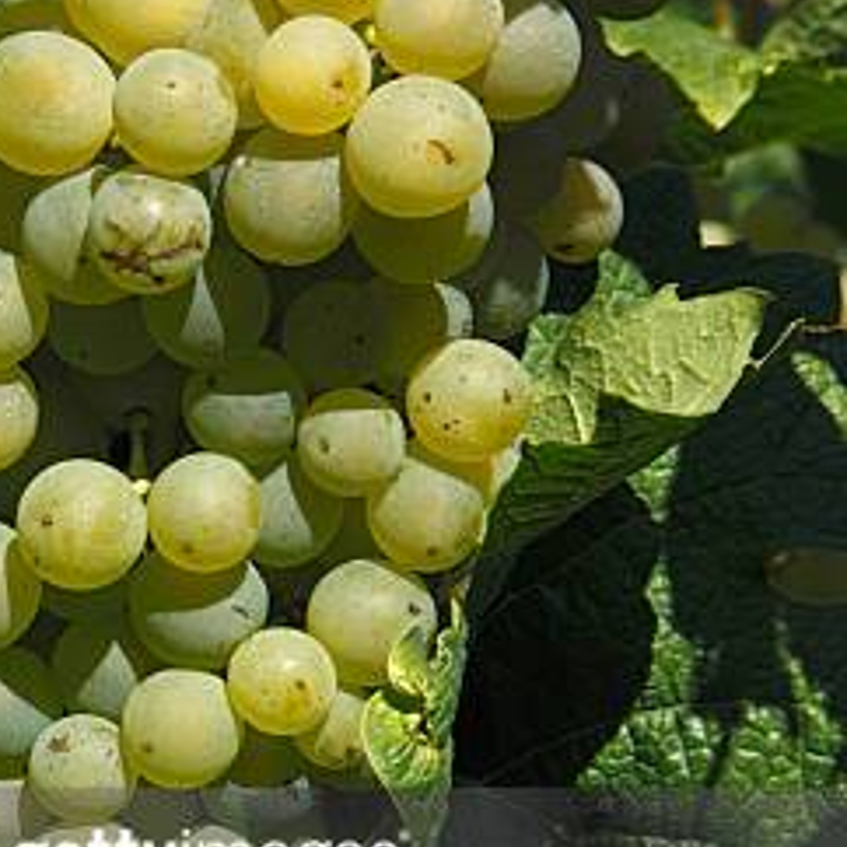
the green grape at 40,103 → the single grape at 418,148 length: 0.039 m.
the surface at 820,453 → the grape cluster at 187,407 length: 0.072 m.
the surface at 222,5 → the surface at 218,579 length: 0.058 m.
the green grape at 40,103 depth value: 0.377 m.
